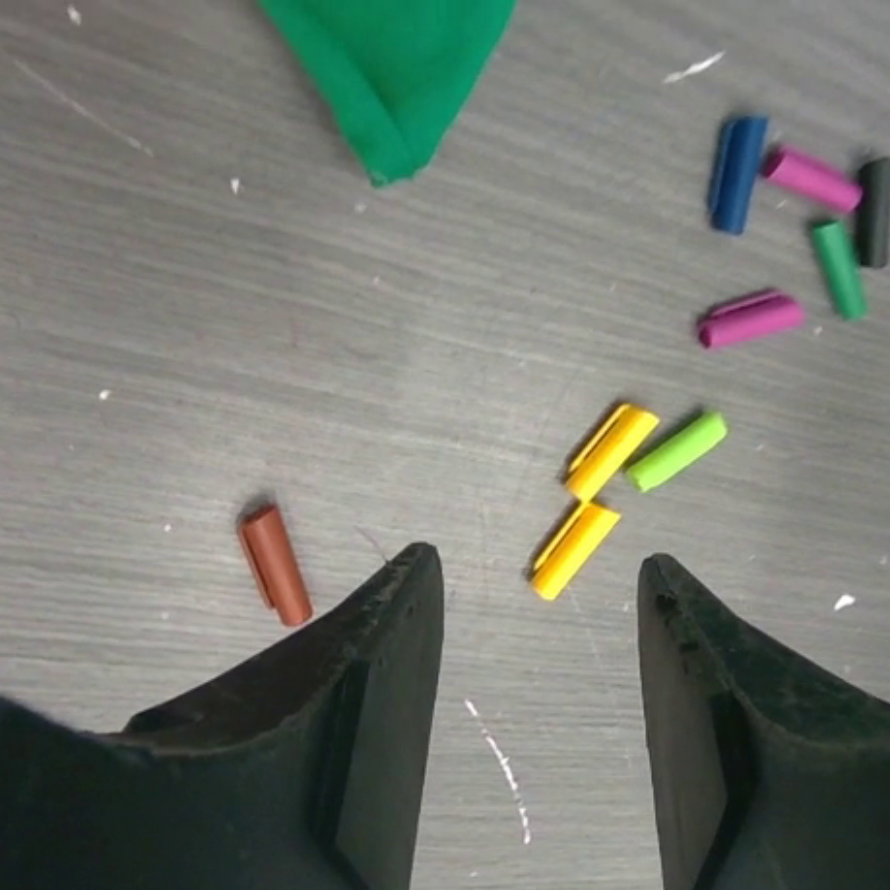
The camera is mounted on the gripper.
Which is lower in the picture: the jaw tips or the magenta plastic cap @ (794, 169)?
the jaw tips
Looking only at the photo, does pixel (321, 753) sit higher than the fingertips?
no
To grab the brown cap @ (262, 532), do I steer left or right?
left
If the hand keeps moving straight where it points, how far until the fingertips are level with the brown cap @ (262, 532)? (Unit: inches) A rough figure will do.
3 in
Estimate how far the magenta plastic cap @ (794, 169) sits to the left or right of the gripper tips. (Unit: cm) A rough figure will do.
9 cm right
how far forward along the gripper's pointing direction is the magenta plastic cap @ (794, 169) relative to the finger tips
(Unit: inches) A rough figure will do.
8 in
